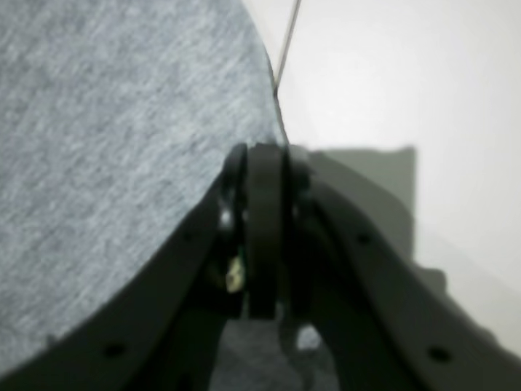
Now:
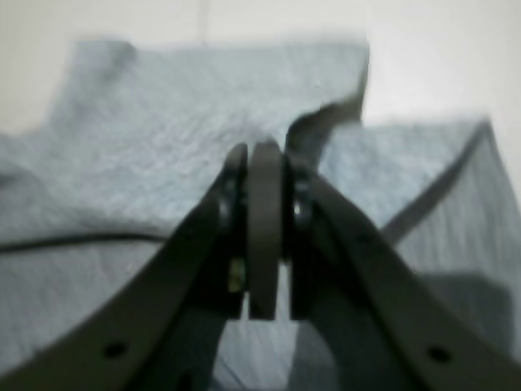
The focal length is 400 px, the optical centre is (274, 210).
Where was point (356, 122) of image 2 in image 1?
out of view
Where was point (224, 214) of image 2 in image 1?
on the gripper
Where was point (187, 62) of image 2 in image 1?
hidden
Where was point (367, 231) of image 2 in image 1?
on the gripper
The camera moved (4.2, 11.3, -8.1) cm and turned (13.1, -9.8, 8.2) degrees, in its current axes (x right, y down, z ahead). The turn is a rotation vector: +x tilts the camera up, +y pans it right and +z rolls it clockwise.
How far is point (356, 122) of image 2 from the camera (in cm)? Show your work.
Match in image 1: out of view, so can't triangulate
Depth ~ 17.8 cm
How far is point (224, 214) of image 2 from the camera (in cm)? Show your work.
Match in image 1: it moves with the camera, so can't triangulate
Depth ~ 8.9 cm
